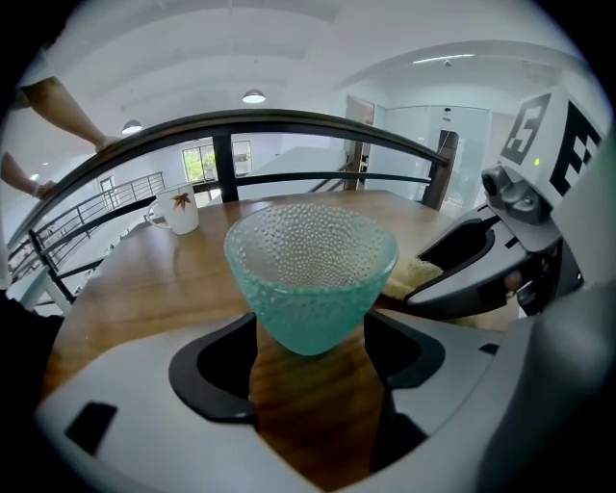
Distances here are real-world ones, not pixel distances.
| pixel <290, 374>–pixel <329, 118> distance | 68 centimetres. |
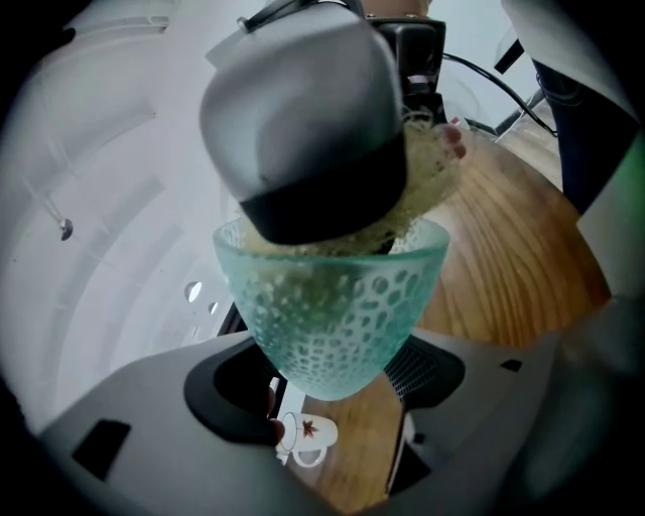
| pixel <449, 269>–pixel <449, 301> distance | 6 centimetres. |
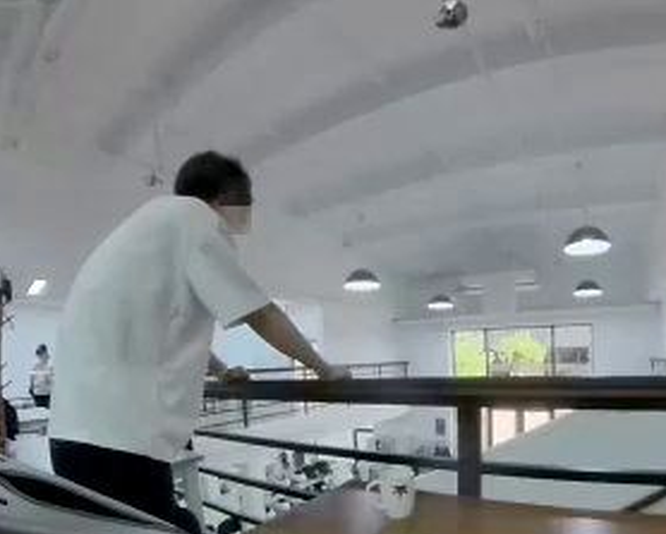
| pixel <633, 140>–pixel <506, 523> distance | 448 centimetres. |
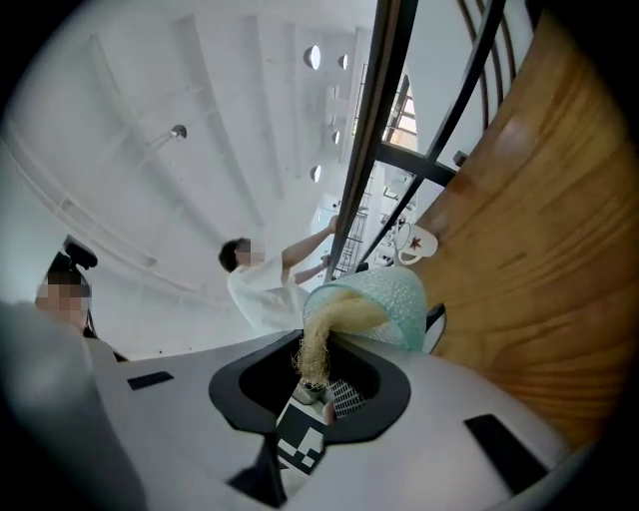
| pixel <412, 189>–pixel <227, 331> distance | 466 centimetres. |
